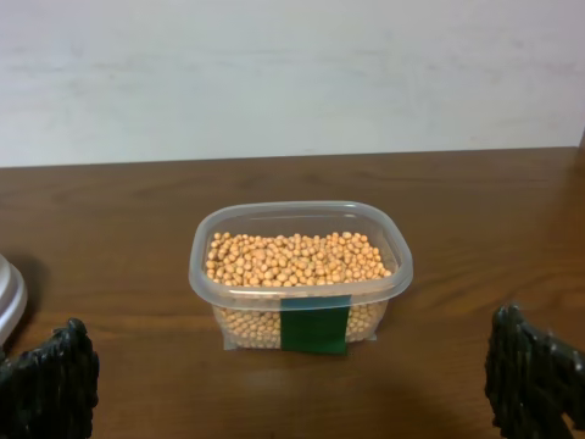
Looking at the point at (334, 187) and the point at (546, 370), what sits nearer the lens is the point at (546, 370).
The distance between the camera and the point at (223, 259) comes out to 301 millimetres.
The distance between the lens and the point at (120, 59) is 524 millimetres.
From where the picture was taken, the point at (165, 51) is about 527 millimetres away.
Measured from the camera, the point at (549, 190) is 531 millimetres away.
